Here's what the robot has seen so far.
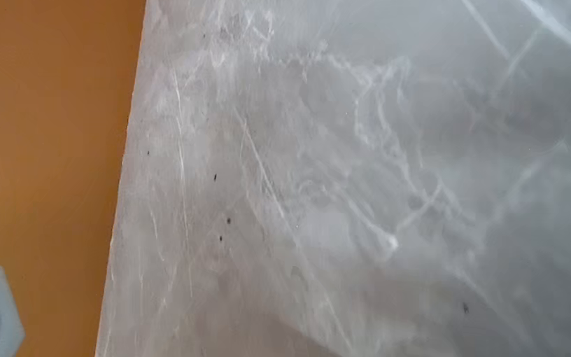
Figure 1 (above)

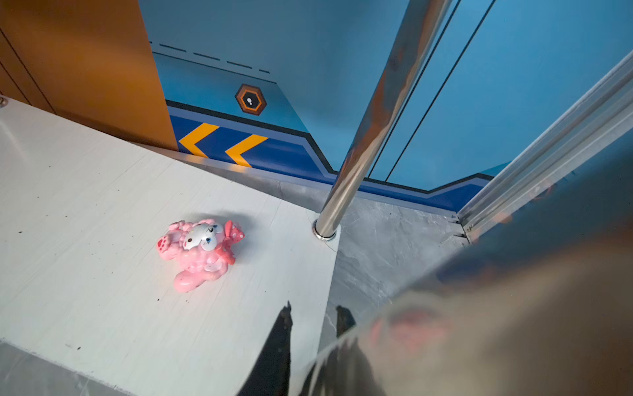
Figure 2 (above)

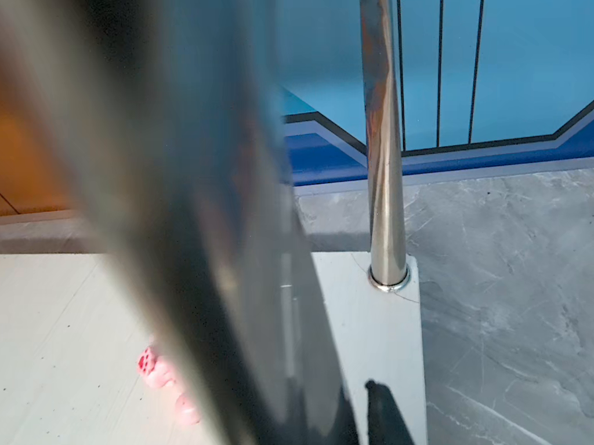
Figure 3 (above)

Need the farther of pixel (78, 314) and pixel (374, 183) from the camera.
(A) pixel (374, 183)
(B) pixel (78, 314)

(B)

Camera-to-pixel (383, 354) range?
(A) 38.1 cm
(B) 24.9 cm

(B)

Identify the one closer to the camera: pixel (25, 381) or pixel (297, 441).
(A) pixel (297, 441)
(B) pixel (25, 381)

(A)

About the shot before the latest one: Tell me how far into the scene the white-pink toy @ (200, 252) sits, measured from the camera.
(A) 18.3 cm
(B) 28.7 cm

(A)

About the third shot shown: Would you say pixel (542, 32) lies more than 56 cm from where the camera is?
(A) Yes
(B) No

(B)

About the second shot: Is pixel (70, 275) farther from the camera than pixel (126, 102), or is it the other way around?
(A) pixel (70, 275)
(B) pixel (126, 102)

(B)

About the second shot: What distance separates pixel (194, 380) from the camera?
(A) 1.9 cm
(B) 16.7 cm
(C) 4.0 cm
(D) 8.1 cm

(B)

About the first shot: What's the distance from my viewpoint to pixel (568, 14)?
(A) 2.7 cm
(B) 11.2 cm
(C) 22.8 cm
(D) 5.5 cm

(B)

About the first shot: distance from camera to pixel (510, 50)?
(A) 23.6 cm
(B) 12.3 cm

(B)

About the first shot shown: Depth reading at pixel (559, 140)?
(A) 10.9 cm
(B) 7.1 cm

(A)

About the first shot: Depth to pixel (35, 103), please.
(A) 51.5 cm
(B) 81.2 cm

(A)

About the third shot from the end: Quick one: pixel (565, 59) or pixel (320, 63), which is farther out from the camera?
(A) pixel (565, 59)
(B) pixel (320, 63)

(B)

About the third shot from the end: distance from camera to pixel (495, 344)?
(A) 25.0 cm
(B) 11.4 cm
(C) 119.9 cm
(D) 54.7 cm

(B)

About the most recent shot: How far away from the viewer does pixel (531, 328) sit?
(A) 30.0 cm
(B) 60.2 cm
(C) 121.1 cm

(A)

